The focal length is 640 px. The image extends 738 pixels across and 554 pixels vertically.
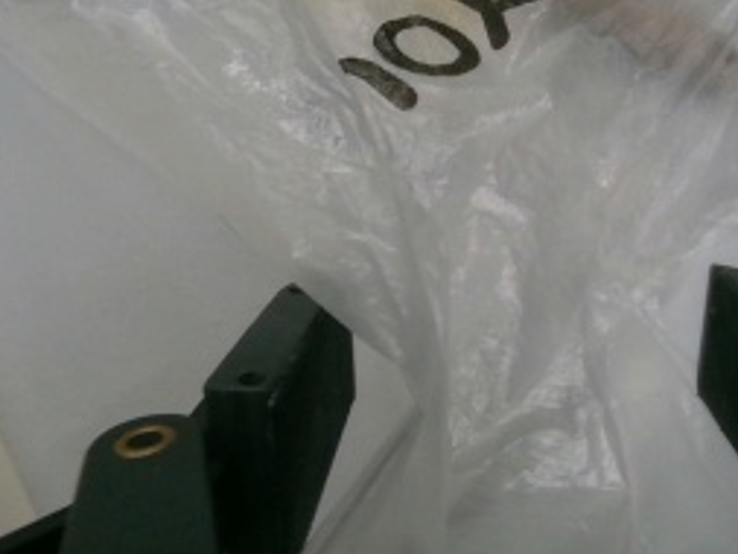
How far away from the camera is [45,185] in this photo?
18.4cm

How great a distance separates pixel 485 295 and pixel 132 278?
0.284 feet

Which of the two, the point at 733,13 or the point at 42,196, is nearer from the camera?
the point at 42,196

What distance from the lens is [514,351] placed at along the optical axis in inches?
5.33

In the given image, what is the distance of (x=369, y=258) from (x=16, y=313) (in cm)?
8.3

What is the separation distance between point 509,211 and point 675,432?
7.4cm

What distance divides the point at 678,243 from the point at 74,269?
153 mm

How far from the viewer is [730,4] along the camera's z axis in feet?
0.705

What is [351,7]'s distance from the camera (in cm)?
22.2

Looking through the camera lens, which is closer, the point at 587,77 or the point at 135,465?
the point at 135,465

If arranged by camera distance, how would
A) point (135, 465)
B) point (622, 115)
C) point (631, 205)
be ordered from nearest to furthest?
1. point (135, 465)
2. point (631, 205)
3. point (622, 115)

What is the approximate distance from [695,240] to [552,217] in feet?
0.126

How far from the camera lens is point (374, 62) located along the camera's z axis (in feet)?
0.668

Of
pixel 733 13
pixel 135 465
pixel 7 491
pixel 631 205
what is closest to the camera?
pixel 135 465

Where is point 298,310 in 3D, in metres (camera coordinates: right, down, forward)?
(-0.009, 0.005, 0.090)

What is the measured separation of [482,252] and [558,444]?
0.059 meters

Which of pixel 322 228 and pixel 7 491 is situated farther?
pixel 322 228

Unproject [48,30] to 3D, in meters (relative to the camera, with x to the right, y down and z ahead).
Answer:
(-0.102, -0.080, 0.221)

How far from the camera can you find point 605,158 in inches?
7.00

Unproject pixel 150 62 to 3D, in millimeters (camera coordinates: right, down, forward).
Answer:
(-67, -67, 209)

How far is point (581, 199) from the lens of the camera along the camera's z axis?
0.168 meters

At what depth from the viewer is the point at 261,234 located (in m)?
0.170

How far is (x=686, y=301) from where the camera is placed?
0.146 m
